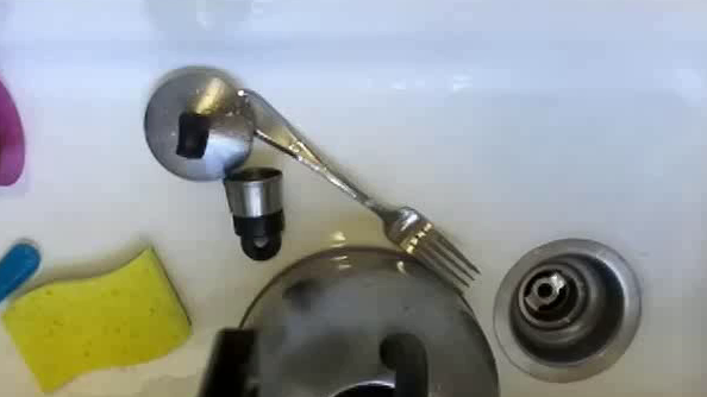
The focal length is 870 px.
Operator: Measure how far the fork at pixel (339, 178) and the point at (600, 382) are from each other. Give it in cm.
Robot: 25.8
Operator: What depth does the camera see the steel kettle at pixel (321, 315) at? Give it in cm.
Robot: 55.7
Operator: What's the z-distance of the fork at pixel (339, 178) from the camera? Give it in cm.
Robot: 61.1
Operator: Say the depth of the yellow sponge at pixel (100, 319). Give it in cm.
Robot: 60.1
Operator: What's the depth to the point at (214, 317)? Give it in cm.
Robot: 61.8
